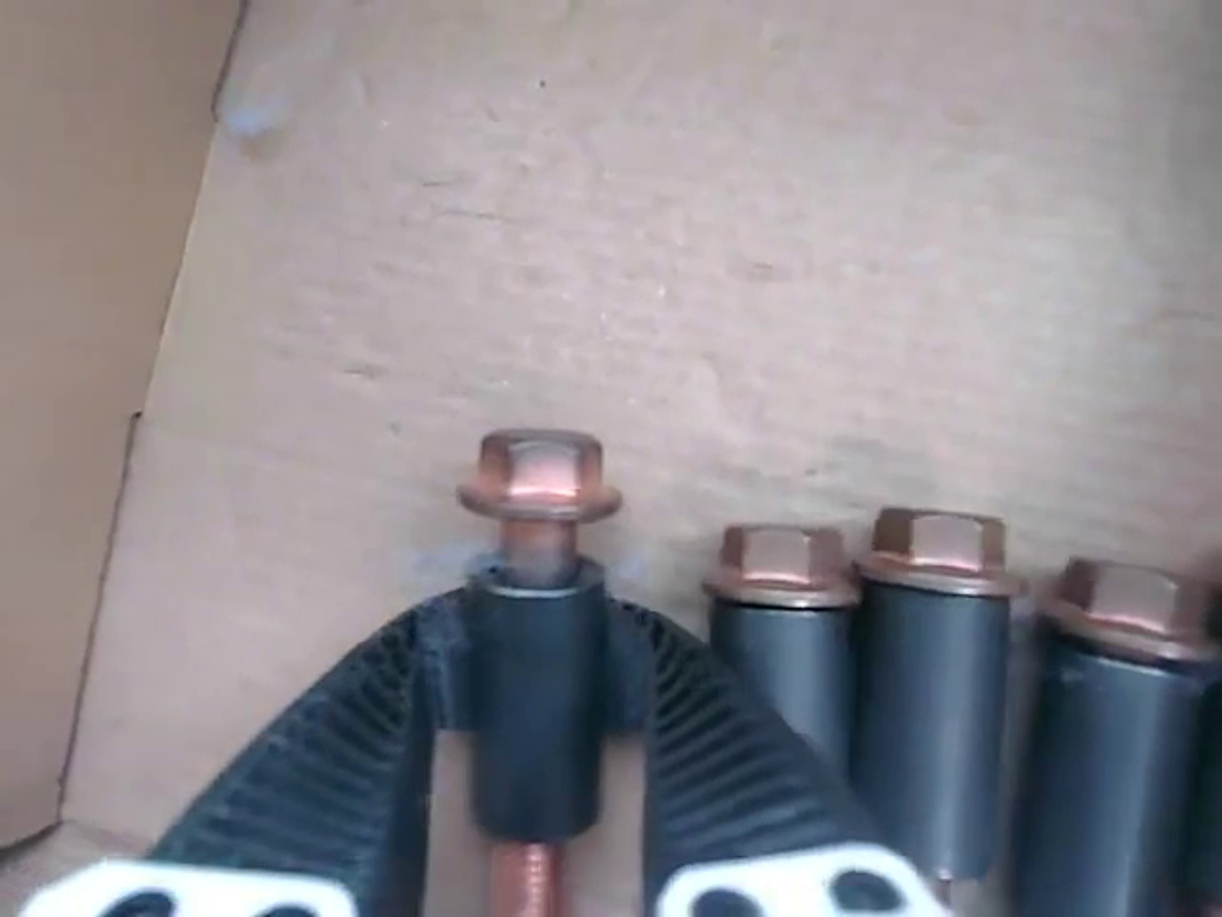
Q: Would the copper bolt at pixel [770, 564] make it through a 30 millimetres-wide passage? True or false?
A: True.
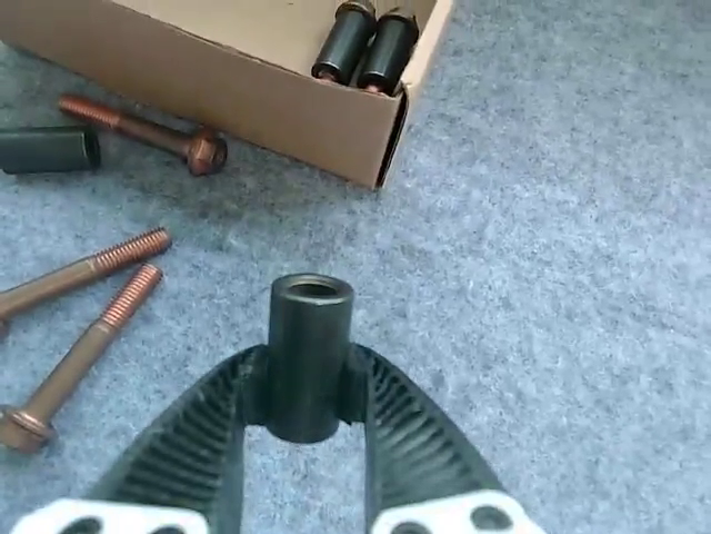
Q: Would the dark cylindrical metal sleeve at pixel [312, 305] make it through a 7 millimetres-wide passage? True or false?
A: False.
